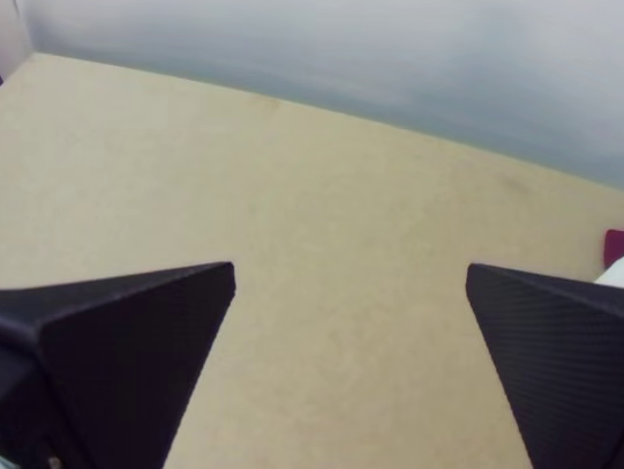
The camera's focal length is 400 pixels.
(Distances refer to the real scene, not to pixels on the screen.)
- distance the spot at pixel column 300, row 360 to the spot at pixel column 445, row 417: 12.1 cm
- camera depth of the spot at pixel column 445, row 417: 26.9 cm
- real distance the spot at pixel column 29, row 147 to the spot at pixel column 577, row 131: 78.6 cm
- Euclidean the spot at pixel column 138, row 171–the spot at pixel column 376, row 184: 26.6 cm
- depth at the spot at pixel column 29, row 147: 46.2 cm
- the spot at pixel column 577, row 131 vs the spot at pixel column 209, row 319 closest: The spot at pixel column 209, row 319
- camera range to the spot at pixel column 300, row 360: 30.5 cm
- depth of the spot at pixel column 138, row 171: 42.0 cm
